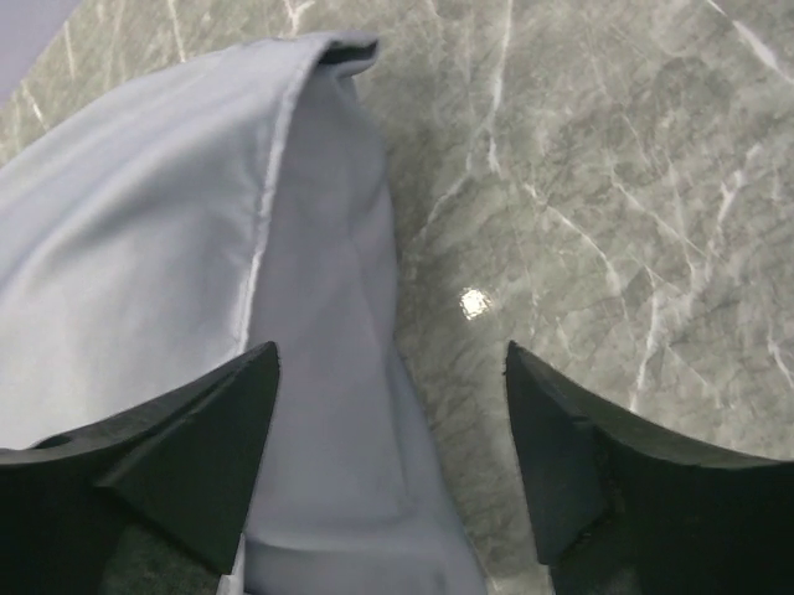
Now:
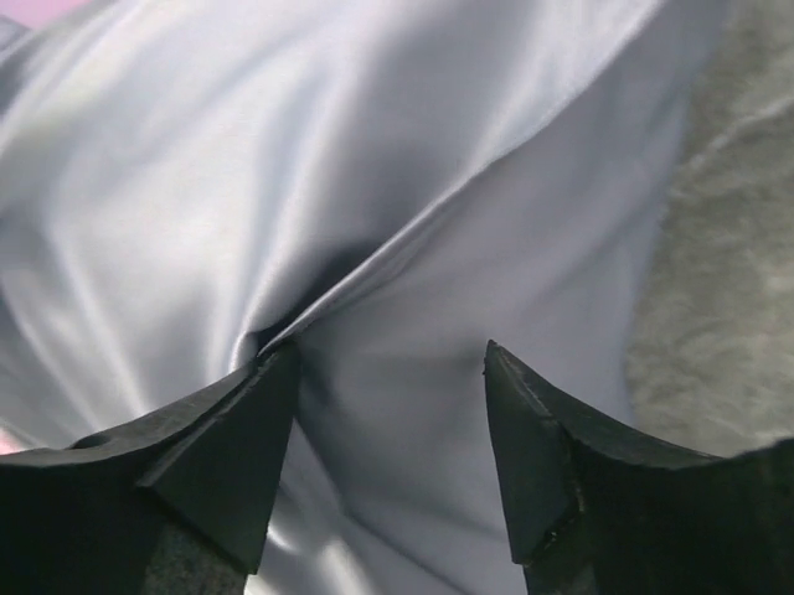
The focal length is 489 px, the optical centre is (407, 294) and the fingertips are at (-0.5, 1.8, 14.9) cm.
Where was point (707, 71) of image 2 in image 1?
[410, 170]
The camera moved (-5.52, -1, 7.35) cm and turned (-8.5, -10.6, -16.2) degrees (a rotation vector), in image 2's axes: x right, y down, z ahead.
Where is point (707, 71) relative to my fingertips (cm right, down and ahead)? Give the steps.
Match in image 1: (410, 170)
Lens distortion: small
Corrected for the turn = (410, 170) rotated by (8.5, 10.6, 16.2) degrees = (551, 105)
Shift in x = 551 - 707 = -156 px
Pixels from centre = 551 - 407 = 144 px
Depth = (focal length * move right - pixels from centre * move ahead) / shift = (489 * (-5.52) - 144 * 7.35) / (-156) = (-2699.28 - 1058.4) / (-156) = -3757.68 / (-156) = 24.1 cm
Right of the camera ≈ 15.0 cm
Down from the camera ≈ -11.2 cm
From the fingertips = (right, down, depth) - fingertips = (15.0, -11.2, 24.1) - (-0.5, 1.8, 14.9) = (15.5, -13.0, 9.2) cm
Between the fingers? no
